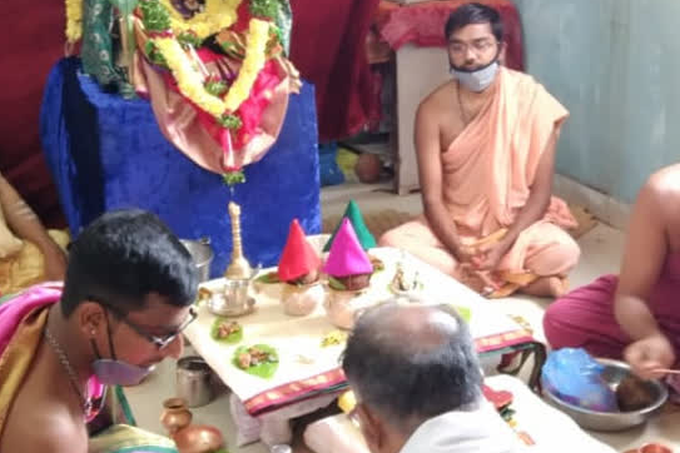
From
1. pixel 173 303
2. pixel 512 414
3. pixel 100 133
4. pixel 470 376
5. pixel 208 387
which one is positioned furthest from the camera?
pixel 100 133

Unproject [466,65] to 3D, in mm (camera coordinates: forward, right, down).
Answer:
(4627, 609, -775)

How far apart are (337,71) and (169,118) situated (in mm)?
2038

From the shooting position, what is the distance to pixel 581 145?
18.4 feet

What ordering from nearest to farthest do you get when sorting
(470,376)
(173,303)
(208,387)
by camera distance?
1. (470,376)
2. (173,303)
3. (208,387)

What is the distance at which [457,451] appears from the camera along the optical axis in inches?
58.7

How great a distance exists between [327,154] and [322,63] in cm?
62

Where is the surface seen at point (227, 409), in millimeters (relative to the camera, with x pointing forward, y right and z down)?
(3499, -408, 664)

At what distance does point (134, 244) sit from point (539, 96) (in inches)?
129

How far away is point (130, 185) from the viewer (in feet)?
14.2

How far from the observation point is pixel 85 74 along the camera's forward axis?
4507 millimetres

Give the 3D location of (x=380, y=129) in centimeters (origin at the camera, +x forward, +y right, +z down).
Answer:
(647, 27, -65)

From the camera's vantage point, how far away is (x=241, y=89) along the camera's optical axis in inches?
171

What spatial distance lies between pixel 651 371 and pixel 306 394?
1.18m

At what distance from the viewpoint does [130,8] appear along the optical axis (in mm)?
4226

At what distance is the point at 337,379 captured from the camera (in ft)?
10.0

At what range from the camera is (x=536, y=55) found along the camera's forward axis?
19.3ft

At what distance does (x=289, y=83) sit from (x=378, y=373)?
3.04 m

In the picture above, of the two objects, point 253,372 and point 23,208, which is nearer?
point 253,372

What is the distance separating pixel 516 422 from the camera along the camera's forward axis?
290 cm

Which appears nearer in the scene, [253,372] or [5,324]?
[5,324]

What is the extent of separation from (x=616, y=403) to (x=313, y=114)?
6.61ft

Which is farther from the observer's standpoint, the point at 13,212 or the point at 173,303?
the point at 13,212
